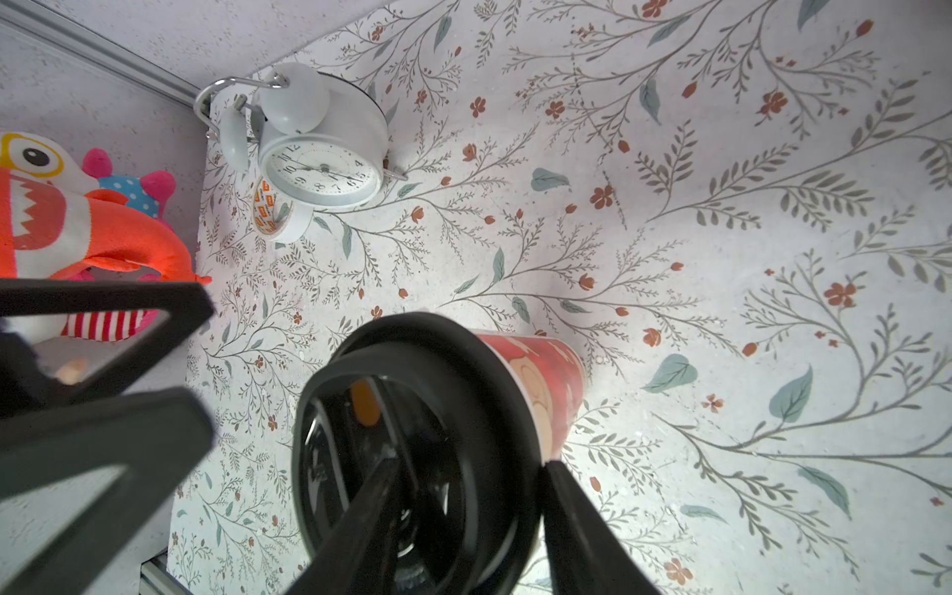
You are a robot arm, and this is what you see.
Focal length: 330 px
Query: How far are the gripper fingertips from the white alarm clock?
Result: 10.2 inches
